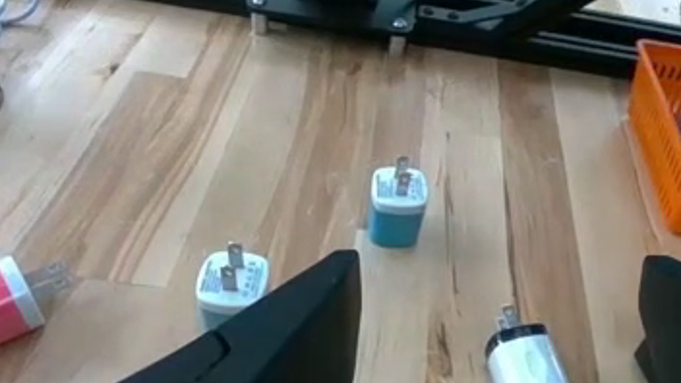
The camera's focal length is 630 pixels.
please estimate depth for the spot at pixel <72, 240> 34.8 cm.
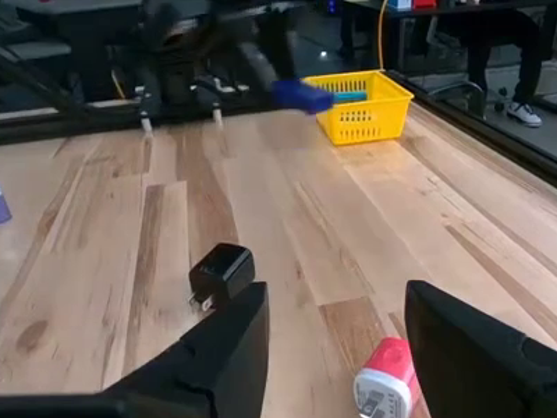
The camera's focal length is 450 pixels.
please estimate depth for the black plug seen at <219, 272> 31.3 cm.
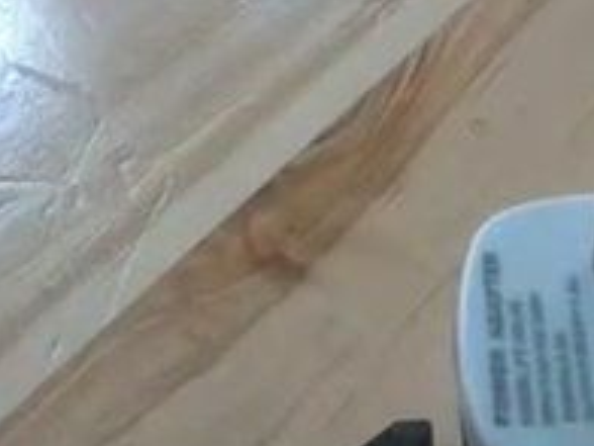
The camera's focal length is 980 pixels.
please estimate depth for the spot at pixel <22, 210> 14.3 cm.
